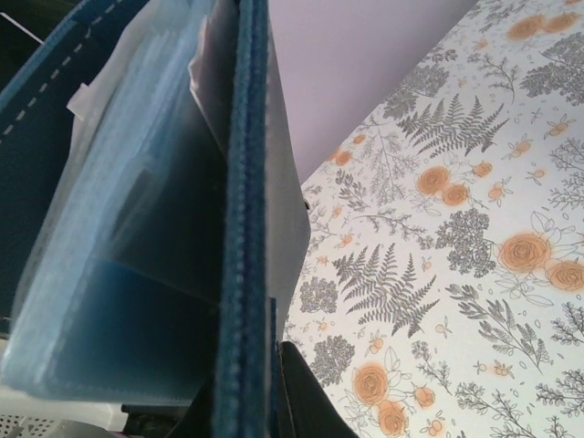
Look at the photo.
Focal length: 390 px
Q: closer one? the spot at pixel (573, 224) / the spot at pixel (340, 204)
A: The nearer one is the spot at pixel (573, 224).
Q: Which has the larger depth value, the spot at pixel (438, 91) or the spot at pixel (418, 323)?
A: The spot at pixel (438, 91) is further.
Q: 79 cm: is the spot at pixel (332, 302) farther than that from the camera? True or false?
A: False.
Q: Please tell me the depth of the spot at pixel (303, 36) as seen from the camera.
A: About 59.8 cm from the camera.
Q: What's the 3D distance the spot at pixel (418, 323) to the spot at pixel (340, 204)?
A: About 22.2 cm.
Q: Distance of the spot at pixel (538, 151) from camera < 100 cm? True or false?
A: True.
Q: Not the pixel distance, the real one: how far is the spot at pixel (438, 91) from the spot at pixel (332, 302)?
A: Roughly 33.6 cm.
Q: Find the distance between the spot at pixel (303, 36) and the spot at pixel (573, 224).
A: Straight line: 43.2 cm.
